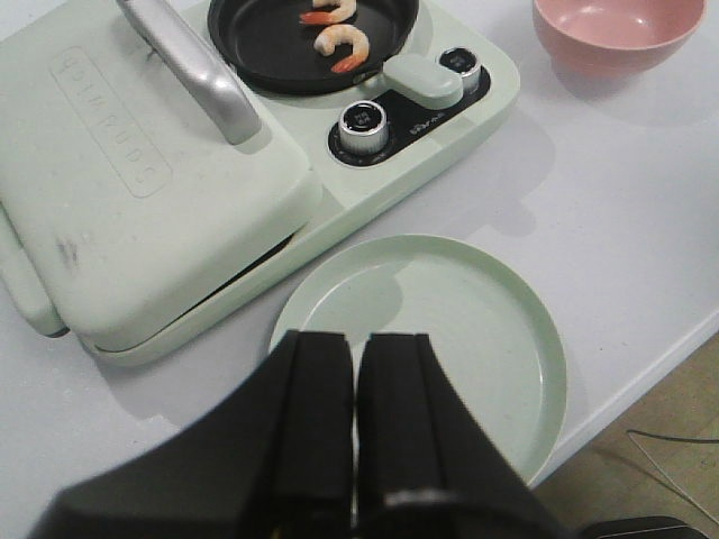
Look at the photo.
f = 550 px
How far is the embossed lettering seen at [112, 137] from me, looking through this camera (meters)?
0.343 m

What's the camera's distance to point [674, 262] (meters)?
0.386 m

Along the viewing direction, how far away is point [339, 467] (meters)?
0.074 m

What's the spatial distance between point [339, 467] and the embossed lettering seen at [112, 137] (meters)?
0.322 m

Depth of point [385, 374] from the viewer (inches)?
3.8 in

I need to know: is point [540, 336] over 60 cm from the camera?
no

